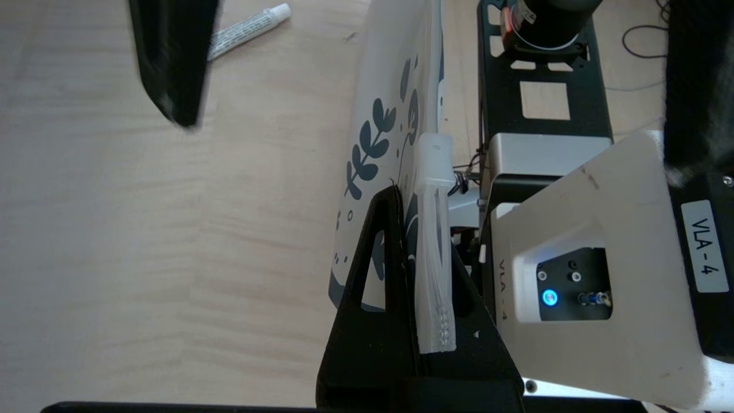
Can you estimate how far the slim white tube at pixel (246,31) is from the white slider at pixel (434,163) in m? 0.238 m
Distance, pixel (260,214) to the light wooden table at pixel (114,229) in m? 0.086 m
Guess how far the light wooden table at pixel (114,229) is from the lens. (in m) 0.225 m
Depth reading at the slim white tube at pixel (246,31) in m? 0.266 m
Compute the depth of the white slider at pixel (434,163) in camera coordinates. (in m) 0.083 m
Taking depth into account, what's the distance between pixel (47,104) and pixel (501,141) in m? 0.407 m
Can you tell how far pixel (339,91) is from the camera in m? 0.265 m
